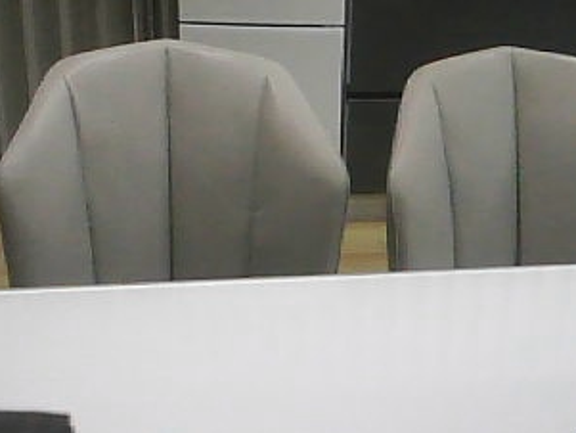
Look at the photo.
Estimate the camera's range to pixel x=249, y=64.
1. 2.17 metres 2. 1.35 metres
2. 1.35 metres
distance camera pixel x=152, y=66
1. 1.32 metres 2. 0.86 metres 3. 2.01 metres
1. 1.32 metres
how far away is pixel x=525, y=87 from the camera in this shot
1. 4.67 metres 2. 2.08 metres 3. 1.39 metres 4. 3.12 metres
3. 1.39 metres
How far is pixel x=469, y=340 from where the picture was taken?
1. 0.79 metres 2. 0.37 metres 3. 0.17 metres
1. 0.79 metres
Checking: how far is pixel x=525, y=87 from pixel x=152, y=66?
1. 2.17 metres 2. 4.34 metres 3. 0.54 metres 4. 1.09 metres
3. 0.54 metres
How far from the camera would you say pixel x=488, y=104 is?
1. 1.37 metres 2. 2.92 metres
1. 1.37 metres
